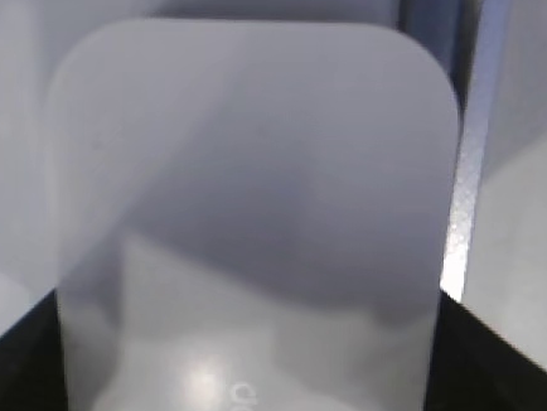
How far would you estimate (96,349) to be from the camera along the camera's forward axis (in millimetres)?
100

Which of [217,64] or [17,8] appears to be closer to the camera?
[217,64]

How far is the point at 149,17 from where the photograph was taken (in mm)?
112

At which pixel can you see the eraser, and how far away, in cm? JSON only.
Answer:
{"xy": [246, 275], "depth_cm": 9.5}

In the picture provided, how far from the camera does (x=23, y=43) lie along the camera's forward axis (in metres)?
0.114

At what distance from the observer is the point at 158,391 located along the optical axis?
10.2cm

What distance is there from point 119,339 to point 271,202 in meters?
0.034

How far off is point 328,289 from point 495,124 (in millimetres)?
57

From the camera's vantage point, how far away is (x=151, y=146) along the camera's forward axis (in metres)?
0.089

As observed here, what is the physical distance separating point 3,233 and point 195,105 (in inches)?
2.64

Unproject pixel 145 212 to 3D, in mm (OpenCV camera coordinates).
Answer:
(-19, 1, 92)

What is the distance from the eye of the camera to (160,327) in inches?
3.86

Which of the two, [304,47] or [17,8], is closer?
[304,47]

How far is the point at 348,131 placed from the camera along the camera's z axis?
89 mm

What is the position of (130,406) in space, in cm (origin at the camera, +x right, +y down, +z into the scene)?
(-2.4, 3.4, 10.4)

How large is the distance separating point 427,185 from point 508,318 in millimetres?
72

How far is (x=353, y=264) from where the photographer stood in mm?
95
